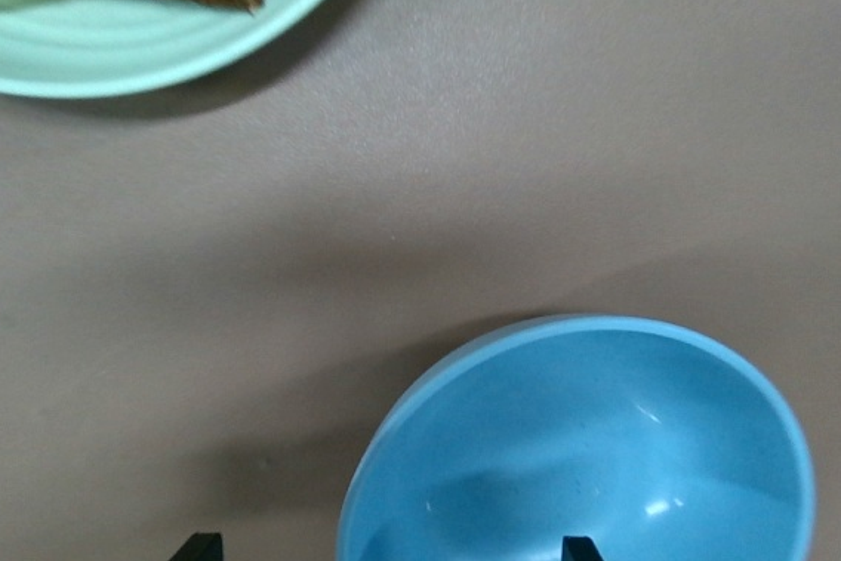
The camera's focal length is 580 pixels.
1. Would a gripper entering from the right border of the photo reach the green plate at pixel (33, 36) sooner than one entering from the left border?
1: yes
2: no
2
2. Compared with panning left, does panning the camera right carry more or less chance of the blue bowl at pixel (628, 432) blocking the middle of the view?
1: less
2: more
2
